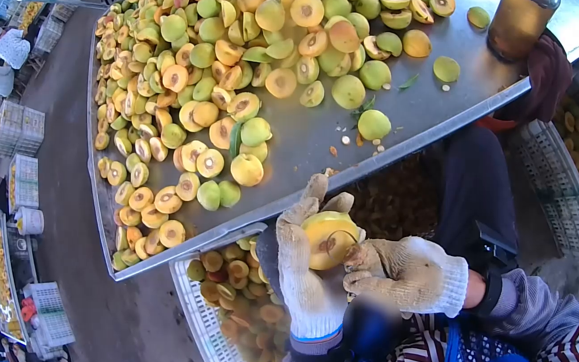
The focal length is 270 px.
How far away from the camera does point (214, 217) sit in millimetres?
565

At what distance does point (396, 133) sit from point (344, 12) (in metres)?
0.25

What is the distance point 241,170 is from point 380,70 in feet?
1.05

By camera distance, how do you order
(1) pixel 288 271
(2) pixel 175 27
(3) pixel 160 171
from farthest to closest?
(3) pixel 160 171
(2) pixel 175 27
(1) pixel 288 271

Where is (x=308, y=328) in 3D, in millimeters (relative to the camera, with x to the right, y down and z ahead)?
(20, 151, 251)

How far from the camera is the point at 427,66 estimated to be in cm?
44.8

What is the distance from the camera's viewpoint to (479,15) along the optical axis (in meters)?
0.39

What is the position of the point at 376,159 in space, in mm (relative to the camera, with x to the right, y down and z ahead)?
(137, -33, 415)

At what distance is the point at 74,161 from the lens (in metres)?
1.49

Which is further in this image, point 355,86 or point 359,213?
point 359,213

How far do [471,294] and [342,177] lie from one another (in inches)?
10.74

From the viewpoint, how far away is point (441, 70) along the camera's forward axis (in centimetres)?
42.3

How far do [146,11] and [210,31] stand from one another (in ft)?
1.15

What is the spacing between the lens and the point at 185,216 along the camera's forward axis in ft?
1.98

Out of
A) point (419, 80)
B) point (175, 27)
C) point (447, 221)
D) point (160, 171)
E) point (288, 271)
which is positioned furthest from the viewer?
point (160, 171)

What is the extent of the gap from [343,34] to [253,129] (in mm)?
237

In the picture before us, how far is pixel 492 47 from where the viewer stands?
1.274 feet

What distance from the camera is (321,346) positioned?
0.26m

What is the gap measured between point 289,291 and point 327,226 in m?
0.07

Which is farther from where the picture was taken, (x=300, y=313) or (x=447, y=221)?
(x=447, y=221)

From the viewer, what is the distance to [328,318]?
0.25 m

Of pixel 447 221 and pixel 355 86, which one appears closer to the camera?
pixel 447 221

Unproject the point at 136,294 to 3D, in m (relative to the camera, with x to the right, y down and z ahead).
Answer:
(-0.771, 0.586, 1.146)
